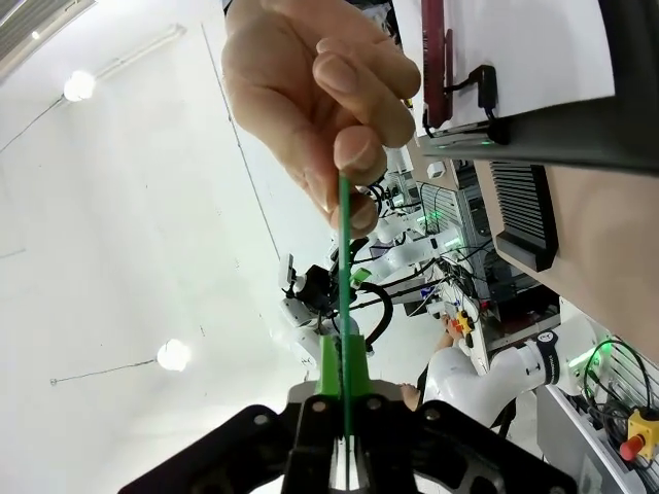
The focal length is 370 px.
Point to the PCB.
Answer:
(344,258)

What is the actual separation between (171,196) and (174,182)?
0.510 ft

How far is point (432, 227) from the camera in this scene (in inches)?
91.84

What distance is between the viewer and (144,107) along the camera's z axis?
356.3 cm

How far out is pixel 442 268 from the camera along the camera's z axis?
2372 millimetres

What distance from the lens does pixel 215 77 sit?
3544 mm

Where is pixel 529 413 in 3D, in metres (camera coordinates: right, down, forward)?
(1.667, 1.336, 2.595)

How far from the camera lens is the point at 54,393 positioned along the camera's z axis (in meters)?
2.74

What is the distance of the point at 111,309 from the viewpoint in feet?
12.79

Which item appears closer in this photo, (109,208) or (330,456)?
(330,456)

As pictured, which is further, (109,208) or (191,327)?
(191,327)

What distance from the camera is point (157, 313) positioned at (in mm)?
4205

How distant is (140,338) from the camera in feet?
13.89

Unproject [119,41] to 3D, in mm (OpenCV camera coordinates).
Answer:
(-2294, -2310, 3101)

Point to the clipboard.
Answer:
(514,46)

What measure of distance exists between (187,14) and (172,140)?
1452 millimetres

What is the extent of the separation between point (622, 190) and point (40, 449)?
4.07m

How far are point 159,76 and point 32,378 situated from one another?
3.41 metres
